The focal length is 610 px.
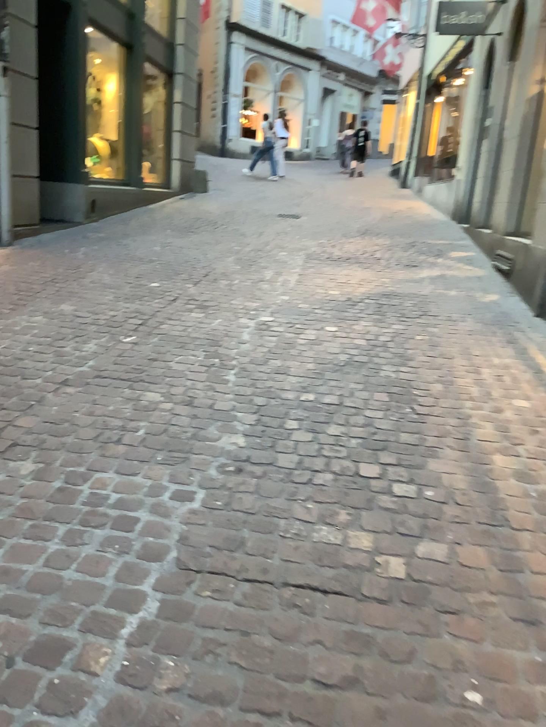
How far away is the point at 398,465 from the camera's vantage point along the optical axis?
2.35 meters

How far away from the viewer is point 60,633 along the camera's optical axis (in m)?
1.47

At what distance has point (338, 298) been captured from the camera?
4.77m

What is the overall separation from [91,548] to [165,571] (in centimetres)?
24

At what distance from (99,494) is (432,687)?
120 centimetres

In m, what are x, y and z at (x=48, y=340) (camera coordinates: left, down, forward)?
(1.29, -0.09, 3.50)

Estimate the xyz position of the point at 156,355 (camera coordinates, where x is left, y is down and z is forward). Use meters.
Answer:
(0.64, 0.00, 3.37)

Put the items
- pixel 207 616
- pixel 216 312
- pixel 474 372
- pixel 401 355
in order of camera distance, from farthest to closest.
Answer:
pixel 216 312, pixel 401 355, pixel 474 372, pixel 207 616

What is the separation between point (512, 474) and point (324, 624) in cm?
113

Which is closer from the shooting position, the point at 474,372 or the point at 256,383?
the point at 256,383

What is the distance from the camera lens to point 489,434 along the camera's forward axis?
2.63m

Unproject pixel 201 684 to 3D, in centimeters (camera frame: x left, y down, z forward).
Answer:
(16, 74, 136)

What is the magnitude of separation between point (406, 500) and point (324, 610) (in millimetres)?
649

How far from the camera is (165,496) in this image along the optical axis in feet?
6.77

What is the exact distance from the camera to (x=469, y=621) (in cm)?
158

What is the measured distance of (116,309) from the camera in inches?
164

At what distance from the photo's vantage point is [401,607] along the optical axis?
1.62 metres

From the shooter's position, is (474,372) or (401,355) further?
(401,355)

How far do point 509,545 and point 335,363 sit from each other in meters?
1.65

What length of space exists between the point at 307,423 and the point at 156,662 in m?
1.39

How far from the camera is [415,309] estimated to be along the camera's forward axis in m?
4.56

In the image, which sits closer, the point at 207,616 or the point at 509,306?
the point at 207,616

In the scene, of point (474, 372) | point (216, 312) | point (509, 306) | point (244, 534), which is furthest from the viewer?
point (509, 306)
